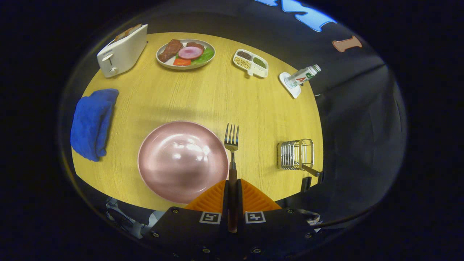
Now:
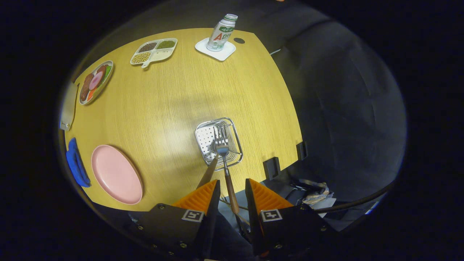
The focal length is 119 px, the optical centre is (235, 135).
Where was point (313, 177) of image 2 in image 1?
[308, 208]
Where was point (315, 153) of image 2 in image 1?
[318, 186]
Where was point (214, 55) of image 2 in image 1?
[290, 91]
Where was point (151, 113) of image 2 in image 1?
[251, 117]
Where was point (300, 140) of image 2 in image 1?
[321, 170]
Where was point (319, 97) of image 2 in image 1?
[336, 141]
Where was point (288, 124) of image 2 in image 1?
[318, 156]
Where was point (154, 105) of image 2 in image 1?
[254, 112]
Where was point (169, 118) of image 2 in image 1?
[263, 128]
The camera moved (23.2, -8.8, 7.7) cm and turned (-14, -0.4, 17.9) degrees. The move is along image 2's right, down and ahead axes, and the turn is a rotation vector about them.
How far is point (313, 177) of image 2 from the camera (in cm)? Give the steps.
Same point in image 1: (308, 208)
Lens distortion: too large to triangulate
Depth ≈ 93.1 cm
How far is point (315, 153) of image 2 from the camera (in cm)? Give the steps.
Same point in image 1: (318, 186)
Lens distortion: too large to triangulate
Depth ≈ 80.8 cm
